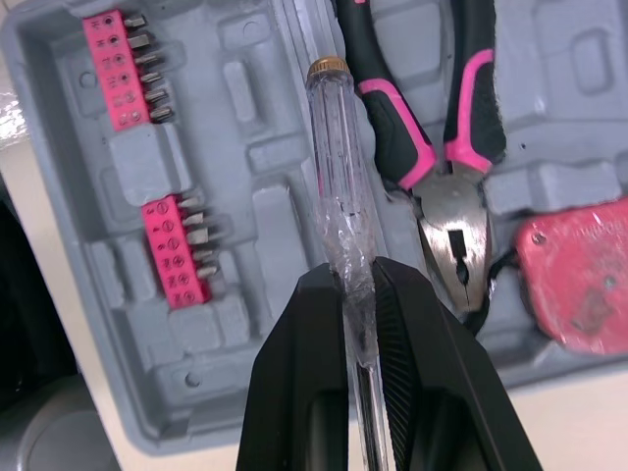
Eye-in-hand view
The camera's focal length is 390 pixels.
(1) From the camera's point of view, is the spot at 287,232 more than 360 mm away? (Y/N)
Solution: N
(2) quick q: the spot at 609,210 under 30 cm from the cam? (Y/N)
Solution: Y
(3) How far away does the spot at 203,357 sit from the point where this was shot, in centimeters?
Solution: 17.4 cm
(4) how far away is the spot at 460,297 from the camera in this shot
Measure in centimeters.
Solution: 15.6 cm
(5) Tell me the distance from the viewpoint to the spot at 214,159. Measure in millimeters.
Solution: 162 mm
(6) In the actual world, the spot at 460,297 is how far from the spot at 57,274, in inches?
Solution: 7.4 in
